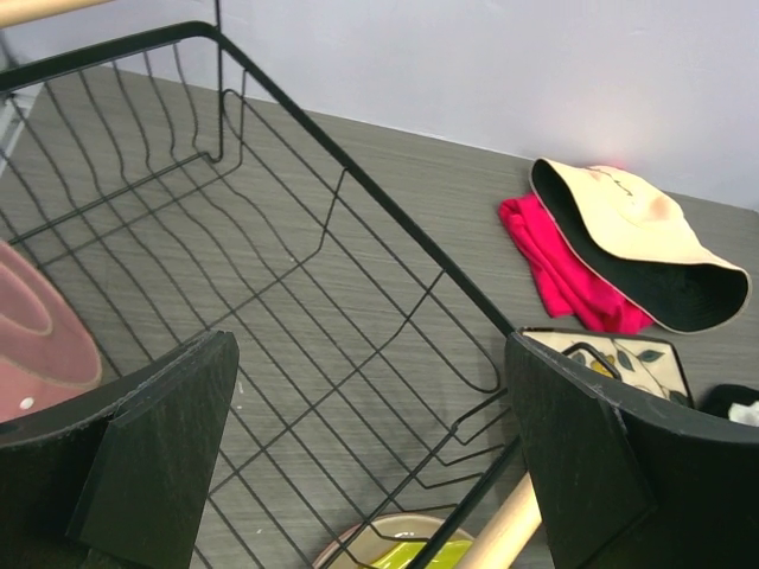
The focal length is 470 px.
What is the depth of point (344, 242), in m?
0.52
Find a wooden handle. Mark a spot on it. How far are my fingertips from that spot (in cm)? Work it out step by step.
Where the fingertips would meet: pixel (370, 344), depth: about 14.9 cm
Wooden handle: pixel (512, 526), depth: about 22.1 cm
Ahead = object depth - fingertip depth = 22.1 - 14.9 = 7.2 cm
Right of the fingertips: about 6.6 cm
Down from the fingertips: about 9.6 cm
Straight-line distance = sqrt(ahead^2 + right^2 + down^2) = sqrt(7.2^2 + 6.6^2 + 9.6^2) = 13.7 cm
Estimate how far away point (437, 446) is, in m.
0.45
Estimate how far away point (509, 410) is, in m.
0.44
